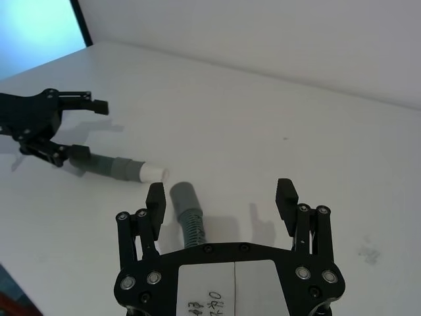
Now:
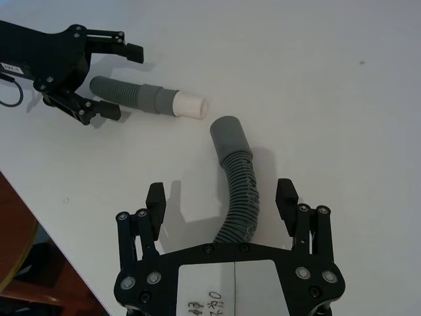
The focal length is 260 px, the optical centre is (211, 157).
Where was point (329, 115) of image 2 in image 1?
[259, 181]
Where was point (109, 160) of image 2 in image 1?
[83, 220]
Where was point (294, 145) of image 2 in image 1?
[233, 204]
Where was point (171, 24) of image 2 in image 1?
[140, 108]
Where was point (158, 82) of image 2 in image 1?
[128, 154]
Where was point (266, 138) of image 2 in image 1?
[213, 199]
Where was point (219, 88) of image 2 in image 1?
[177, 160]
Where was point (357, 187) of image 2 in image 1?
[279, 235]
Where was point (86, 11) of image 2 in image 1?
hidden
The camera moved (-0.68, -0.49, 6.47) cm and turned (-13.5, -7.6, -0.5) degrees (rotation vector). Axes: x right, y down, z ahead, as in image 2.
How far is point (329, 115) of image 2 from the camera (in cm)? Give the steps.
In image 1: (259, 181)
Lens distortion: small
Without the rotation = (259, 181) rotated by (13.5, 7.6, 0.5) degrees = (296, 120)
Parallax in x = 296 - 329 = -33 px
Pixels from centre = 296 - 211 = 85 px
Depth = (focal length * move right - pixels from centre * move ahead) / parallax = (260 * (-0.68) - 85 * 6.47) / (-33) = (-176.8 - 549.95) / (-33) = -726.75 / (-33) = 22.0 cm
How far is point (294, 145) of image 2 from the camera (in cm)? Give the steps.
In image 1: (233, 204)
Lens distortion: small
Without the rotation = (233, 204) rotated by (13.5, 7.6, 0.5) degrees = (268, 143)
Parallax in x = 268 - 294 = -26 px
Pixels from centre = 268 - 211 = 57 px
Depth = (focal length * move right - pixels from centre * move ahead) / parallax = (260 * (-0.68) - 57 * 6.47) / (-26) = (-176.8 - 368.79) / (-26) = -545.59 / (-26) = 21.0 cm
